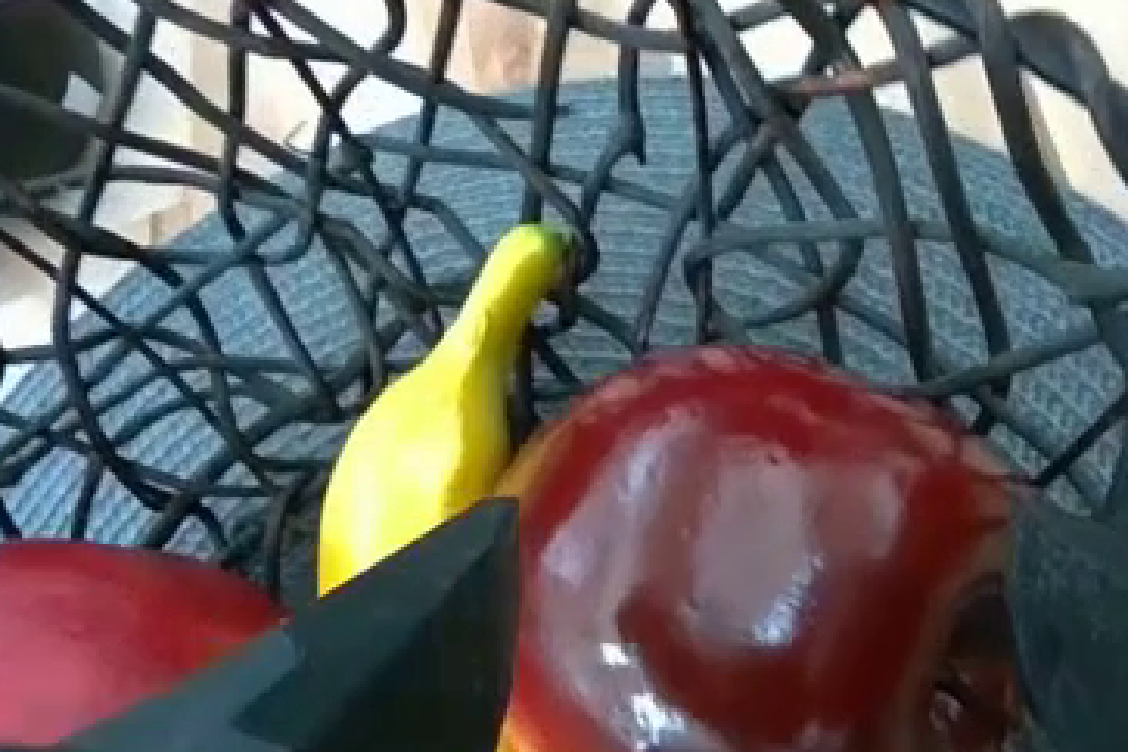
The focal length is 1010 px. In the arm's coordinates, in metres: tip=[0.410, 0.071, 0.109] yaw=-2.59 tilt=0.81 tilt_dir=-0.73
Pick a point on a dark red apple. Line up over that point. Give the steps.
Dark red apple: pixel (762, 613)
Spot straight below the gripper: (791, 565)
Gap right in the image ≈ -0.004 m
Gap up in the image ≈ -0.006 m
Image right, in the arm's axes = (cos(yaw), sin(yaw)) = (cos(-2.59), sin(-2.59)) = (-0.852, -0.524)
Image up, in the arm's axes = (-sin(yaw), cos(yaw)) = (0.524, -0.852)
Move = gap right × image right + gap up × image up = -0.004 × (-0.852, -0.524) + (-0.006) × (0.524, -0.852) = (0.000, 0.007) m
Target = tip + move = (0.410, 0.071) + (0.000, 0.007) = (0.410, 0.078) m
Distance to move = √(0.000² + 0.007²) = 0.007 m
Lined up before moving (within 0.02 m)? 0.007 < 0.02, so yes
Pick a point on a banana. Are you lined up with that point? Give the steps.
Banana: pixel (433, 433)
Spot straight below the gripper: (791, 565)
Gap right in the image ≈ -0.053 m
Gap up in the image ≈ 0.024 m
Image right, in the arm's axes = (cos(yaw), sin(yaw)) = (cos(-2.59), sin(-2.59)) = (-0.852, -0.524)
Image up, in the arm's axes = (-sin(yaw), cos(yaw)) = (0.524, -0.852)
Move = gap right × image right + gap up × image up = -0.053 × (-0.852, -0.524) + 0.024 × (0.524, -0.852) = (0.058, 0.007) m
Target = tip + move = (0.410, 0.071) + (0.058, 0.007) = (0.468, 0.078) m
Distance to move = √(0.058² + 0.007²) = 0.058 m
Lined up (within 0.02 m)? 0.058 ≥ 0.02, so no
